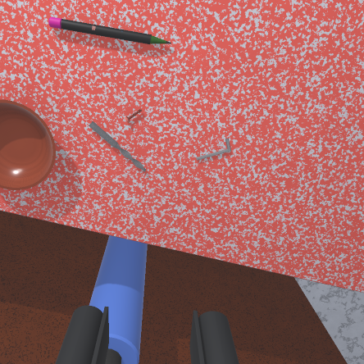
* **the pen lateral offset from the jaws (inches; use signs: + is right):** -2.0
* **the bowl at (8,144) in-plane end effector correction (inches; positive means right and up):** (-6.5, +0.7)
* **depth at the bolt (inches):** 12.8
